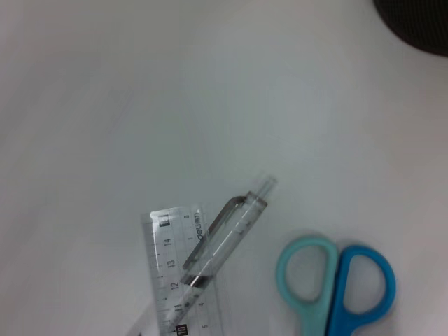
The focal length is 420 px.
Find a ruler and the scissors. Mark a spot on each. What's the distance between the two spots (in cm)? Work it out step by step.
Ruler: at (173, 230), depth ≈ 20.3 cm
Scissors: at (325, 316), depth ≈ 18.8 cm
Gap across the image ≈ 7.8 cm
Depth gap = 20.3 − 18.8 = 1.5 cm
Distance = √(gap across the image² + depth gap²) = √(7.8² + 1.5²) = 7.9 cm
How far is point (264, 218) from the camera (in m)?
0.201
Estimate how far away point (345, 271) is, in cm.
19.0
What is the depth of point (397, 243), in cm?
19.3
